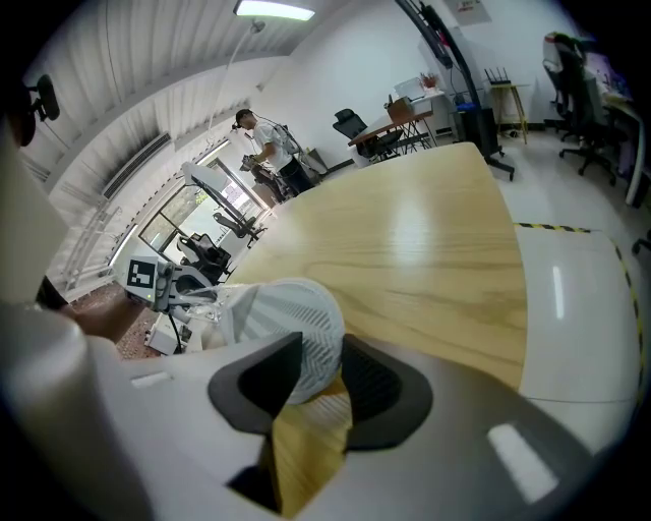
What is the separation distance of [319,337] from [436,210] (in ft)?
0.638

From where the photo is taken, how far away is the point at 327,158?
3374 millimetres

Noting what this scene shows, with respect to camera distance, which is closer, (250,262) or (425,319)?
(425,319)

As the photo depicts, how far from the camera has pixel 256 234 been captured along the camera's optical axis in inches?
137.96

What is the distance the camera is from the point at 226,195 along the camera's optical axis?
4.342m

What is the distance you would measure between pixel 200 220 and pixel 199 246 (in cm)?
270.5

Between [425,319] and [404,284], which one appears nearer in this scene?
[425,319]

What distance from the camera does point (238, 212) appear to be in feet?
14.931

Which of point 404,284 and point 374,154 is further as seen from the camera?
point 374,154

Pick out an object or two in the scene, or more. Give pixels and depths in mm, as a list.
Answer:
- white slipper [293,317]: 125 mm

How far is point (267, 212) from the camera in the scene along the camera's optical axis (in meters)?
5.021

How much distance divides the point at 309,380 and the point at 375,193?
11.61 inches

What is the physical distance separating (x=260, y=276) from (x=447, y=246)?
0.336 meters

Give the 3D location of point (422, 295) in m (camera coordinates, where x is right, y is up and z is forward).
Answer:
(0.084, -0.031, 0.117)

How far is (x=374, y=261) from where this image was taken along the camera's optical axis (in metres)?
0.173

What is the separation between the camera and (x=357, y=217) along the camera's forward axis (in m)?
0.254

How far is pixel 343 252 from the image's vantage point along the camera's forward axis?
216 mm

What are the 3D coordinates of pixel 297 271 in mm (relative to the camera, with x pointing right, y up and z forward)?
(-46, -19, 253)
